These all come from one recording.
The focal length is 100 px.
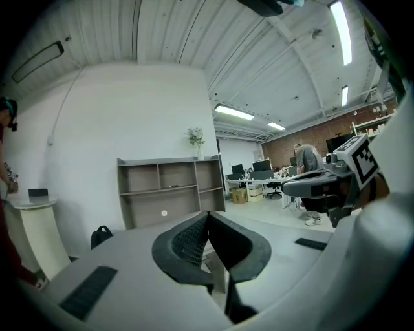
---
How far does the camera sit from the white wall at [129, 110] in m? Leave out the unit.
0.78
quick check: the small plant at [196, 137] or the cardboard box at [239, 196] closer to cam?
small plant
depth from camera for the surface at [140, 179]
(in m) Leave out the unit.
0.76
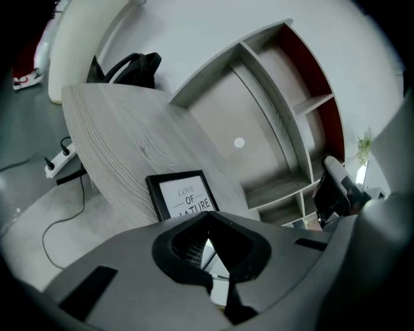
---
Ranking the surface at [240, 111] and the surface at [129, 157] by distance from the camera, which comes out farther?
surface at [240, 111]
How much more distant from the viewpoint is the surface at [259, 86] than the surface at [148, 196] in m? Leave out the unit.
0.17
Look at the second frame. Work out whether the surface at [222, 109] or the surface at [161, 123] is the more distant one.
surface at [222, 109]
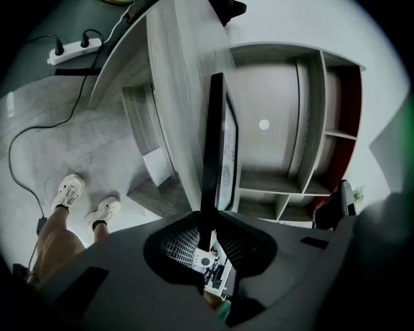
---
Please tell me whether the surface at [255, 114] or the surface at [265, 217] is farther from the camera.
surface at [265, 217]
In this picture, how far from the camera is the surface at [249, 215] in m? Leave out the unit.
0.61
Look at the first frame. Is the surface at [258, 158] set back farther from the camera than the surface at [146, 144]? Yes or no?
Yes.
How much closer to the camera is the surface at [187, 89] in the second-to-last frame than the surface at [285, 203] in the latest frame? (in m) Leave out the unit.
0.10
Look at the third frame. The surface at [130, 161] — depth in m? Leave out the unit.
0.56
